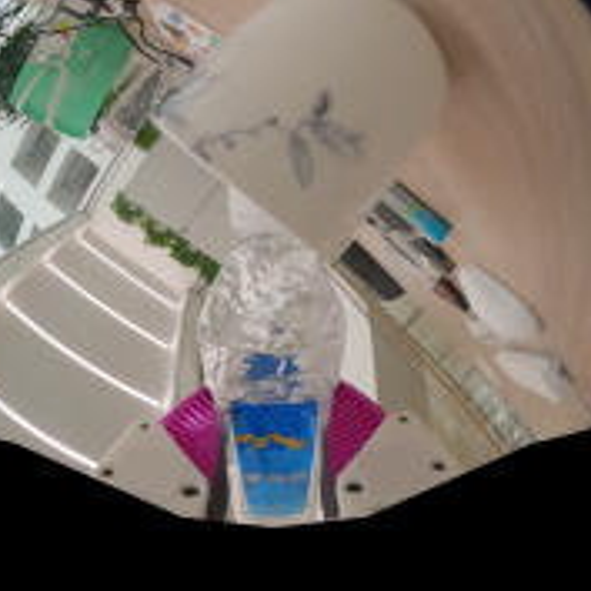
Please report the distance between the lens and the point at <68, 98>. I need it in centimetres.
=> 34.2 centimetres.
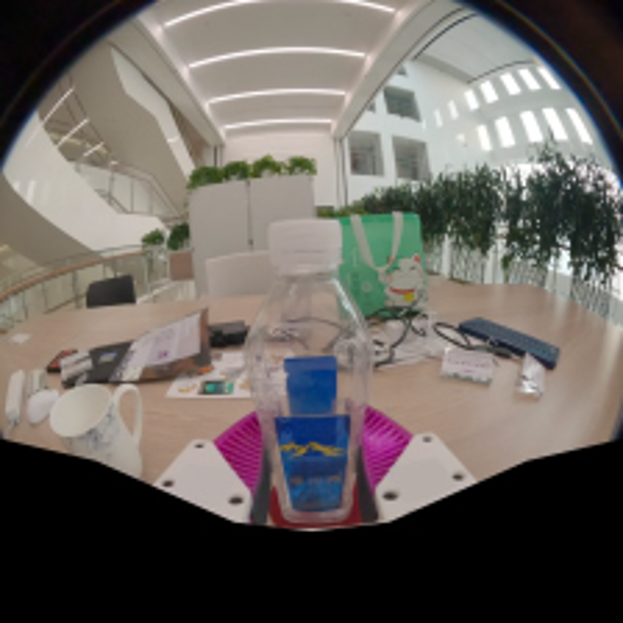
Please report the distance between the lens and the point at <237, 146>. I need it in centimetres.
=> 507.7 centimetres.
